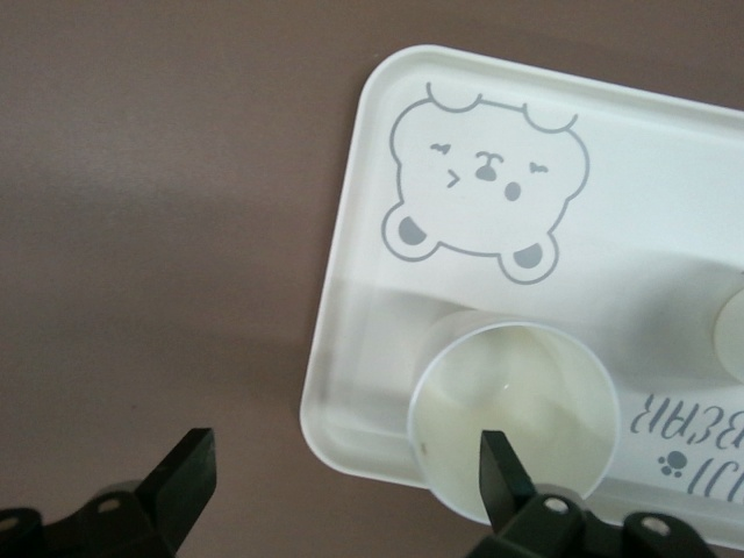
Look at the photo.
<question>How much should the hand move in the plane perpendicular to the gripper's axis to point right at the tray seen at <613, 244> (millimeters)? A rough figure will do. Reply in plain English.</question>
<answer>The gripper is lined up with the tray seen at <613, 244> once it moves 135 millimeters right and 76 millimeters up.</answer>
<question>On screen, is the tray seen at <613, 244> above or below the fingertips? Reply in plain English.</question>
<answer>The tray seen at <613, 244> appears above the fingertips in the 2D image.</answer>
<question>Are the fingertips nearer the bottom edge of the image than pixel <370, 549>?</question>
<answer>No.</answer>
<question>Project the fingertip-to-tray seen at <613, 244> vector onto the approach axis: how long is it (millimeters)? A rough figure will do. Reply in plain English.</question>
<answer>Counting only the direction the gripper points, the tray seen at <613, 244> is ahead of the jaw tips by 79 millimeters.</answer>
